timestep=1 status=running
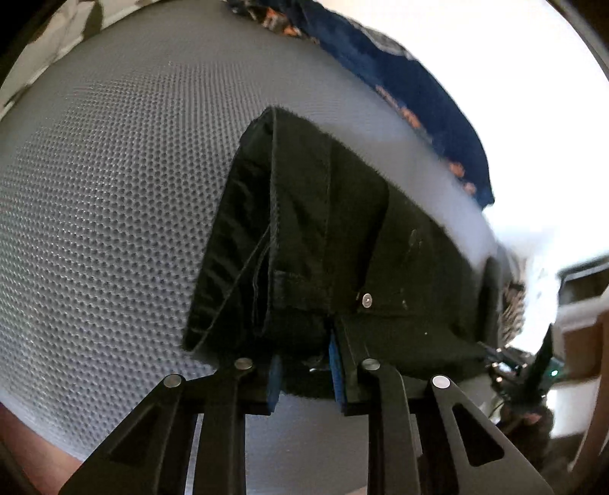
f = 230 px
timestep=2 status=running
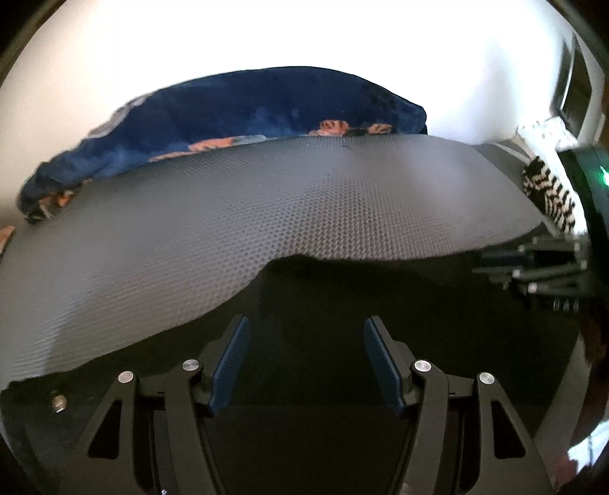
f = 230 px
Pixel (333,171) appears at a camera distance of 27.3 centimeters.
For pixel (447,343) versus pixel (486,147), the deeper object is pixel (486,147).
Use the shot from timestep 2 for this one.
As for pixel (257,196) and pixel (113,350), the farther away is pixel (257,196).
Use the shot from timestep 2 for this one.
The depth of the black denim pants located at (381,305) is 16.1 centimeters.
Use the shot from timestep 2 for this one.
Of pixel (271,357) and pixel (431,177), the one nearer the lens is pixel (271,357).
